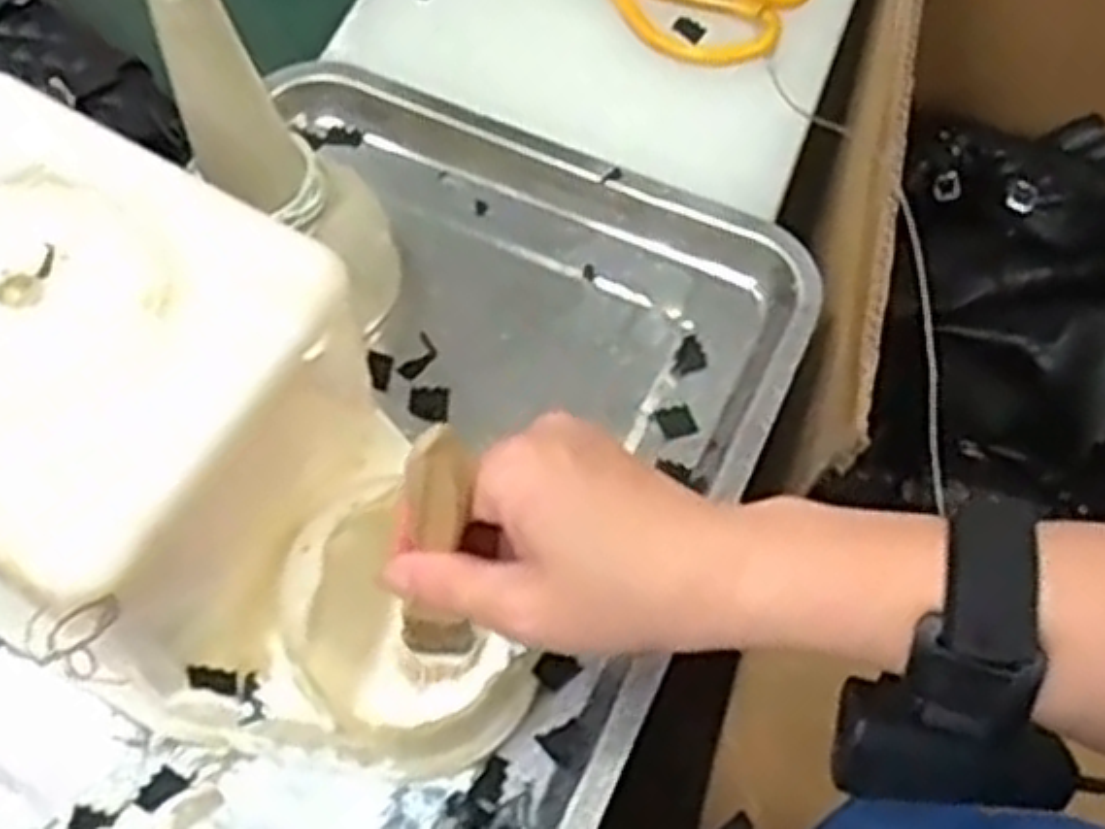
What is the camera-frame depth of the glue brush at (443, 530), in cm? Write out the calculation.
Opposite edges: (437, 425), (439, 655)
Real size across the view ~ 7.2 cm
Size in pixels = sqrt((439 - 437)**2 + (655 - 425)**2) = 230 px
Focal length ~ 1290 px
Depth = focal length * real size / size in pixels = 1290 * 7.2 / 230 = 40.4 cm
